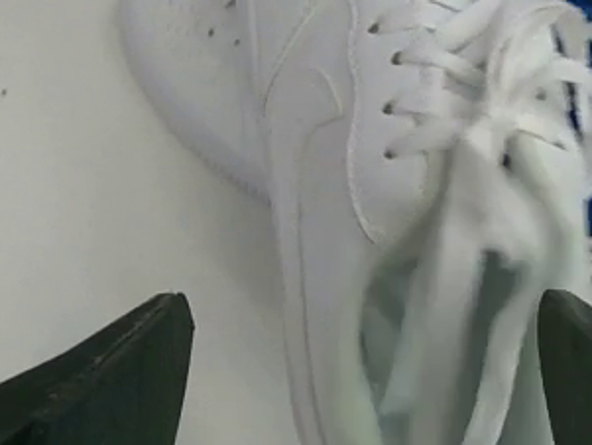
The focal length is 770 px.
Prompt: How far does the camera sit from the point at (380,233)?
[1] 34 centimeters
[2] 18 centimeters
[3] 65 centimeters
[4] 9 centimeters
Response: 2

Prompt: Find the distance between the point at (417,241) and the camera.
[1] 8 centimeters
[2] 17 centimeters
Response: 2

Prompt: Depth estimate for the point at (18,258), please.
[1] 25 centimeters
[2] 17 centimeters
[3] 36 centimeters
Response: 3

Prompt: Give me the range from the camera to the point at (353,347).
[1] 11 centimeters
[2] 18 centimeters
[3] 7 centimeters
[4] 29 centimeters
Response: 2

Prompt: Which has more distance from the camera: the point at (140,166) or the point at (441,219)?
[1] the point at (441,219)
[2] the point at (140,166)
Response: 2

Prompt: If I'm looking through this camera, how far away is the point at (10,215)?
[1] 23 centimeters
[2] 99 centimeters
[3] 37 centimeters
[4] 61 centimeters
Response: 3

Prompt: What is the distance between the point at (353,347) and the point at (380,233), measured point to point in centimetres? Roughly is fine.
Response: 3 centimeters

